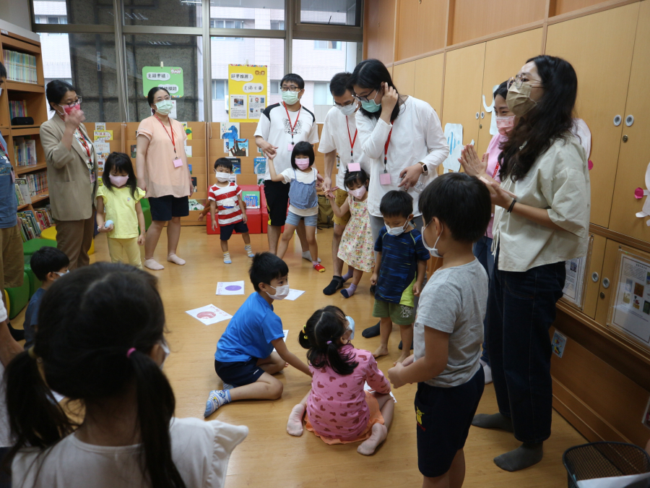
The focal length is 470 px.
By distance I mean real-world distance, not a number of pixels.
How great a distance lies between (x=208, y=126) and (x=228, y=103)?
1.56 feet

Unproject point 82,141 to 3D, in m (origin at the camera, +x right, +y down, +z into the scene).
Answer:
(-1.82, -0.77, 3.50)

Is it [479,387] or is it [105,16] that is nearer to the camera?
[479,387]

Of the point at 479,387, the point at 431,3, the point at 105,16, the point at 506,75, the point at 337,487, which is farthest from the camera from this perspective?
the point at 105,16

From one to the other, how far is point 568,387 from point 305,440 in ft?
4.47

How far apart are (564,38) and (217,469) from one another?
2.53 m

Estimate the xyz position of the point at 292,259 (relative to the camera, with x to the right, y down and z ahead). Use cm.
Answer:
(-34, 17, 492)

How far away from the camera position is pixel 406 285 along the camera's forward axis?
2.77m

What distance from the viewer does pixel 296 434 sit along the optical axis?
86.8 inches

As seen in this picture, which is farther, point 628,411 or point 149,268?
point 149,268

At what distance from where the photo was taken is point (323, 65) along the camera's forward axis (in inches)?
264

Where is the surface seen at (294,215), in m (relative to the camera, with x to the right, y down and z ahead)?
(-0.29, -0.28, 4.44)

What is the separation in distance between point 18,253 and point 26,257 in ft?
2.18

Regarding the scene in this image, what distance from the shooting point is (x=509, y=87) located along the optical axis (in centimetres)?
185

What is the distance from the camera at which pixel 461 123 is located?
138 inches

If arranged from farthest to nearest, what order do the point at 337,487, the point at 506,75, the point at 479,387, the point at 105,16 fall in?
the point at 105,16 > the point at 506,75 > the point at 337,487 > the point at 479,387

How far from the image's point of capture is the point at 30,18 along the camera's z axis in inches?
235

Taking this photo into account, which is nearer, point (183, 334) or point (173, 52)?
point (183, 334)

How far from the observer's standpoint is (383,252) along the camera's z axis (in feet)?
9.23

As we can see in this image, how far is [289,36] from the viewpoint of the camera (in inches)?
251

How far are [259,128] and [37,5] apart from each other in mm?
3952

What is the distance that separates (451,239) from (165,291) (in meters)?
3.13

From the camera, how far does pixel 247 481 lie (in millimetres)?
1920
